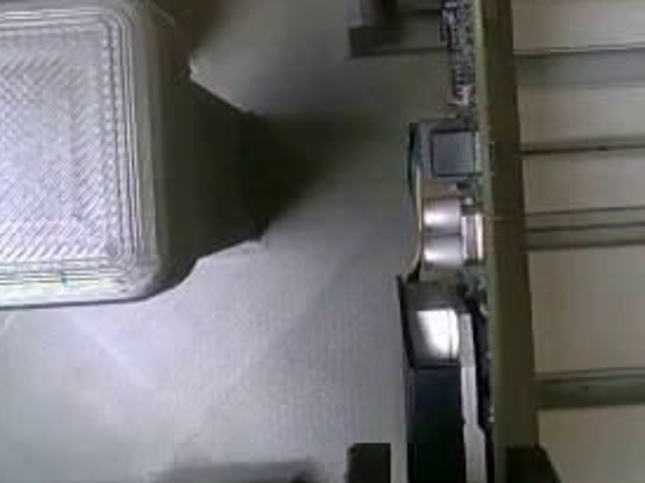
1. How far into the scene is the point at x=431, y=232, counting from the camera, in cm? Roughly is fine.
16 cm
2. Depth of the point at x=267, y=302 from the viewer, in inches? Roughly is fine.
9 in
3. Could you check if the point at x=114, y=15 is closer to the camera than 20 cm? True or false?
true
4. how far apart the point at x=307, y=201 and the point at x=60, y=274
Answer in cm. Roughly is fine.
14 cm
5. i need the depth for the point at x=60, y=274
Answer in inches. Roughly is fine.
3 in
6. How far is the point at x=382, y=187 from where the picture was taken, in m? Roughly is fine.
0.22 m
